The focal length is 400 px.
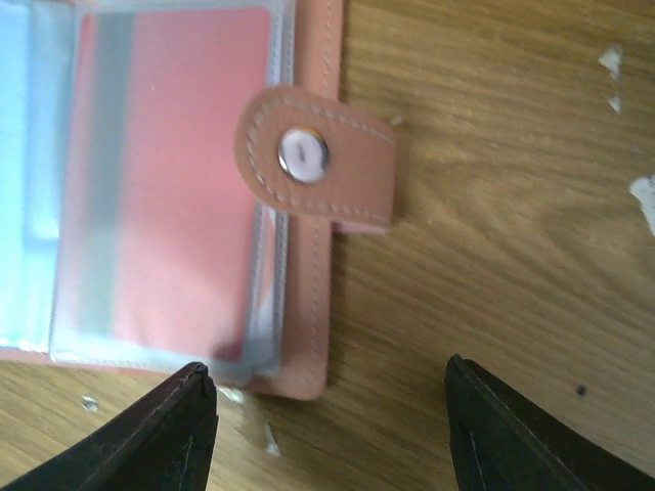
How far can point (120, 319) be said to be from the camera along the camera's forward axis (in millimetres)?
103

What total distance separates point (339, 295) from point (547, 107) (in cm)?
6.7

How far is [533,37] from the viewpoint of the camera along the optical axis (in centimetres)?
9.3

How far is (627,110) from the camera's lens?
0.09m

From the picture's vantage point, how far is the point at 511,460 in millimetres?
66

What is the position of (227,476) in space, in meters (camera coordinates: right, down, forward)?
(-0.028, 0.063, 0.109)

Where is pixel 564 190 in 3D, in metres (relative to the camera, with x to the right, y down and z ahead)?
(0.055, -0.013, 0.093)

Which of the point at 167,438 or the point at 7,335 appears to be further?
the point at 7,335

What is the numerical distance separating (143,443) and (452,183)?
83 millimetres

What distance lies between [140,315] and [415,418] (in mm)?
74

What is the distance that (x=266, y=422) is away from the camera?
0.11 metres

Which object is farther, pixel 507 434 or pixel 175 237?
pixel 175 237

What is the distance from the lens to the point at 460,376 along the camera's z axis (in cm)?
8.9

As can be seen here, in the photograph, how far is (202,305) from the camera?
0.326 feet

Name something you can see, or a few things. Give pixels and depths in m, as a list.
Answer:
- red card (184, 153): 0.100 m

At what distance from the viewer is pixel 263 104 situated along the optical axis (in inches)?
2.57

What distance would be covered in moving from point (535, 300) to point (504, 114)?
45mm
